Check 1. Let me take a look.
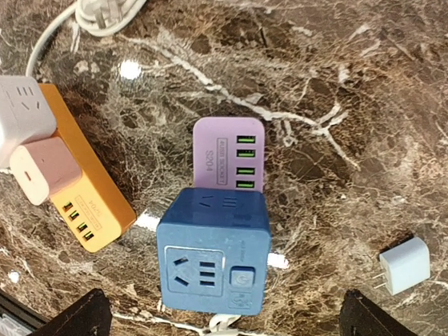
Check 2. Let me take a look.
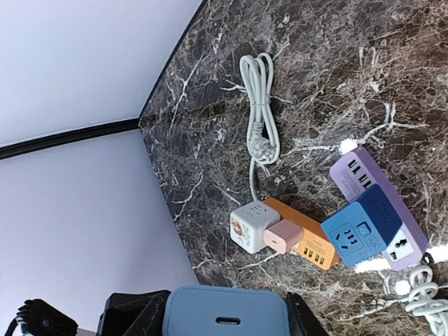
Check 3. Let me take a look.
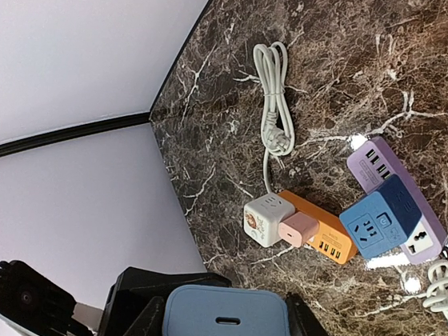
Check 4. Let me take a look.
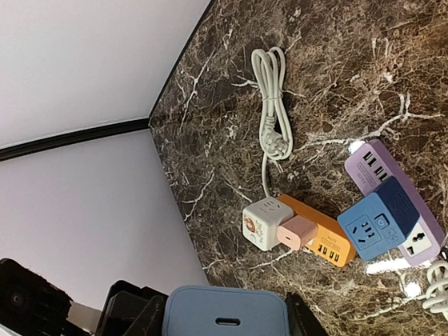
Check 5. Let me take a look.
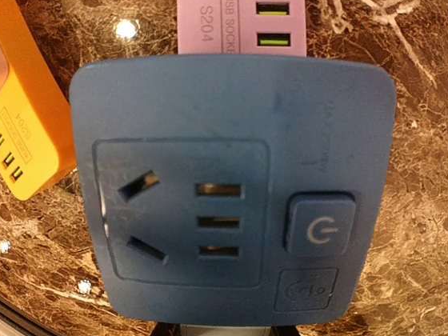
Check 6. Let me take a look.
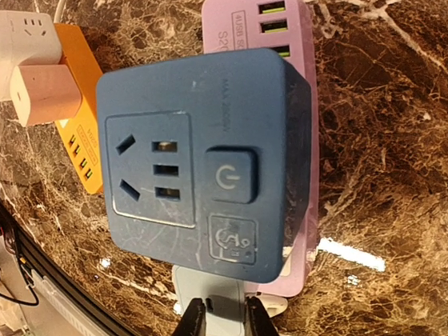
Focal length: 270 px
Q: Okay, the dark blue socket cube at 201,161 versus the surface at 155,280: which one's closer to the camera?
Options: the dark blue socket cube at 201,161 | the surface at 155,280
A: the dark blue socket cube at 201,161
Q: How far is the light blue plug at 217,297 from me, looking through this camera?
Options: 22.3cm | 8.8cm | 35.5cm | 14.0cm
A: 8.8cm
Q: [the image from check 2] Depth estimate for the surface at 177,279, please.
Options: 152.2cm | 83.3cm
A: 83.3cm
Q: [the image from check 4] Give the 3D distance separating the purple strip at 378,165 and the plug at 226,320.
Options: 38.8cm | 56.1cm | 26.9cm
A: 26.9cm
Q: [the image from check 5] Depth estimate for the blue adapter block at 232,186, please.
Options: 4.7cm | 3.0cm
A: 4.7cm
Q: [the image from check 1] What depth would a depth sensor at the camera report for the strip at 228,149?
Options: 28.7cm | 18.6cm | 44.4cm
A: 18.6cm
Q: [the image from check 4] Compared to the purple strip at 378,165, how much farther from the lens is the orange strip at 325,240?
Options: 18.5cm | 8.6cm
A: 8.6cm
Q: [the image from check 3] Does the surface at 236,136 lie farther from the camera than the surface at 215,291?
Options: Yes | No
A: Yes
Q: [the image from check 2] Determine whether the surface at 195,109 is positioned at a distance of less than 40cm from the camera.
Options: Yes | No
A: No
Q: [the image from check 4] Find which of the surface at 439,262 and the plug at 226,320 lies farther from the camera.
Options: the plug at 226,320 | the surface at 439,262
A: the surface at 439,262
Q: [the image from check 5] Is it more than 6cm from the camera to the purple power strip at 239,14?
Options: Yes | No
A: Yes
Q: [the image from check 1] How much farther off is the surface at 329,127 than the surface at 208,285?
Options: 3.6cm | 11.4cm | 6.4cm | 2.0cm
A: 6.4cm
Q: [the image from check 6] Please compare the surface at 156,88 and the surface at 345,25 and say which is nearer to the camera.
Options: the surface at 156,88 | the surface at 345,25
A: the surface at 156,88
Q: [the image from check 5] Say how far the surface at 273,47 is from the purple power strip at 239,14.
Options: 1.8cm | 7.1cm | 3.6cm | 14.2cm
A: 1.8cm
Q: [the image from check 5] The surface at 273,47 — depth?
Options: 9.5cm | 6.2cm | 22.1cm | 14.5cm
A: 9.5cm
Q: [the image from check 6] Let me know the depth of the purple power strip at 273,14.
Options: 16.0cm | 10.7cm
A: 10.7cm
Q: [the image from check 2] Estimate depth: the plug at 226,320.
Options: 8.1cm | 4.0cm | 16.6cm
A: 8.1cm
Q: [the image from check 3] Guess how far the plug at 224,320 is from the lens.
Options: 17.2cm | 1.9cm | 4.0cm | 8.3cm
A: 8.3cm
